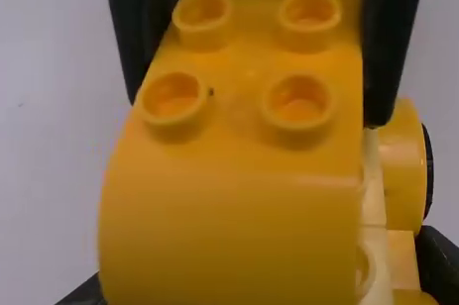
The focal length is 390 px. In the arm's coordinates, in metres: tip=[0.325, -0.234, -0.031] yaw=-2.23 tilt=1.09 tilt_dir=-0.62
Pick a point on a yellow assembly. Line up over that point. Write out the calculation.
Yellow assembly: at (226, 236)
Where the gripper would land: (287, 250)
Offset right in the image: about -0.002 m
Offset up in the image: about -0.013 m, ignoring height (the point only appears above the landing spot because of the viewpoint)
Image right, in the arm's axes = (cos(yaw), sin(yaw)) = (cos(-2.23), sin(-2.23)) = (-0.612, -0.790)
Image up, in the arm's axes = (-sin(yaw), cos(yaw)) = (0.790, -0.612)
Move = offset right * image right + offset up * image up = -0.002 * (-0.612, -0.790) + (-0.013) * (0.790, -0.612) = (-0.009, 0.010) m
New position = tip + move = (0.325, -0.234) + (-0.009, 0.010) = (0.316, -0.224) m
Length of the move = sqrt((-0.009)^2 + 0.010^2) = 0.013 m
Lined up to begin with (within 0.02 m)? 0.013 < 0.02, so yes
